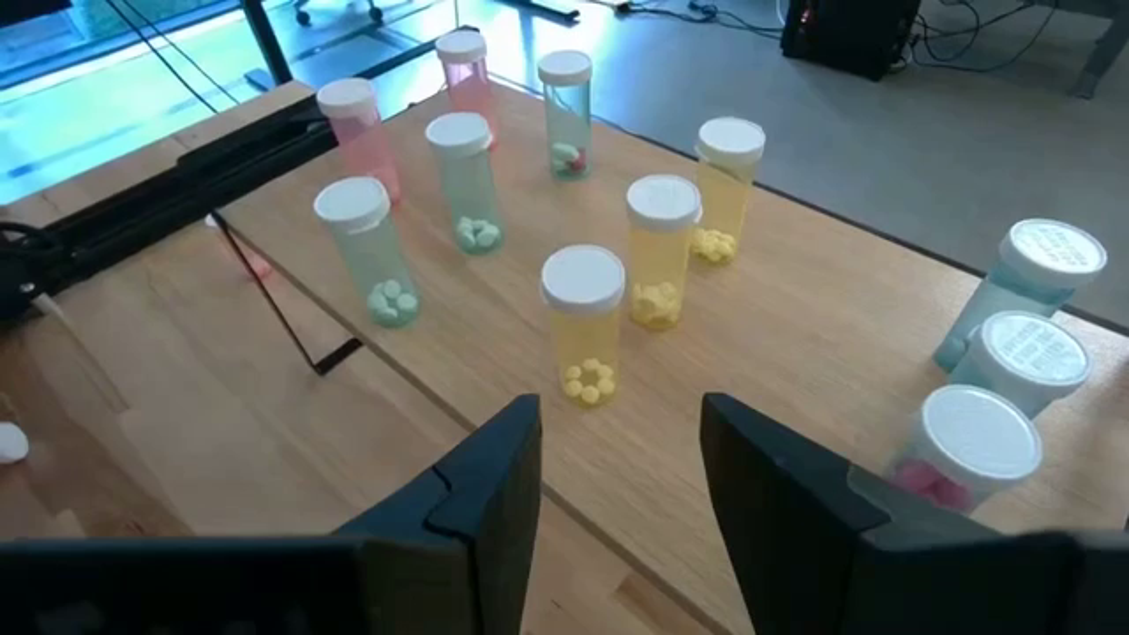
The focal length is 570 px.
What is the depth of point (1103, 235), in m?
1.703
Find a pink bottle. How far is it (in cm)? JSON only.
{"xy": [346, 97], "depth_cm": 26.5}
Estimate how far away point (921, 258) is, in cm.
26.6
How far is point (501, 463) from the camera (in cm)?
7.5
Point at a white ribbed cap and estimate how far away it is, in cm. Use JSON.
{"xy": [583, 272], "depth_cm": 18.1}
